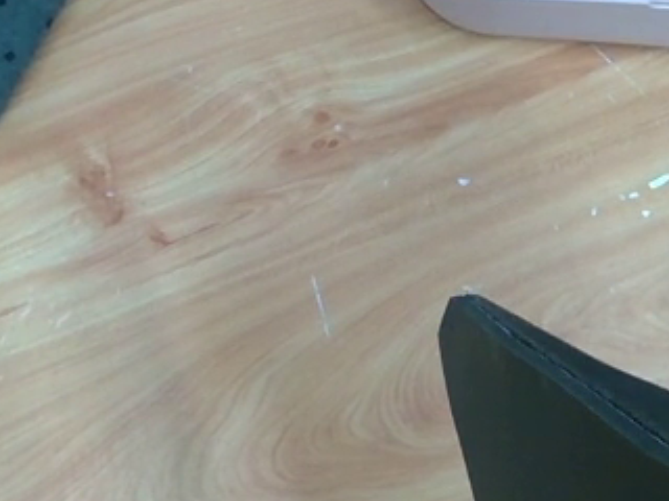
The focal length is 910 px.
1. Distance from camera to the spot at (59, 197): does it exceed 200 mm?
yes
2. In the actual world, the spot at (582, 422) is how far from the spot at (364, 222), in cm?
24.6 cm
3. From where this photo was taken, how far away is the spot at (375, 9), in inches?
14.2 in
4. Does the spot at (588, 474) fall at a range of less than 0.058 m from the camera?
no
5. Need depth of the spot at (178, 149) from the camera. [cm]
35.0 cm
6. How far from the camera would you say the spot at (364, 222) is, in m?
0.347 m
